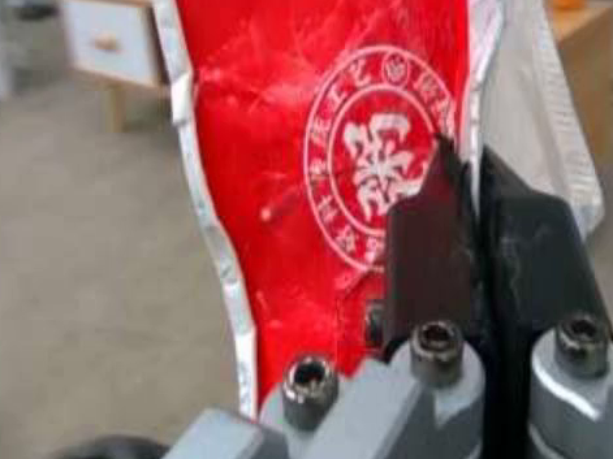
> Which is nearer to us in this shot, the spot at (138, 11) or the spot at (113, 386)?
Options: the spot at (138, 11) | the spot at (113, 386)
the spot at (113, 386)
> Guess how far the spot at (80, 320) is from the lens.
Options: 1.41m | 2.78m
1.41m
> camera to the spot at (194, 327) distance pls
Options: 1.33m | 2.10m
1.33m
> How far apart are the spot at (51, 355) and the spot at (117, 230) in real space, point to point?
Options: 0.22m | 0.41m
0.41m
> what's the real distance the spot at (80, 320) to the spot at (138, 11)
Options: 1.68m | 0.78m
0.78m
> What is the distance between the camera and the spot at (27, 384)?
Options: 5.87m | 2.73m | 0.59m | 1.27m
1.27m
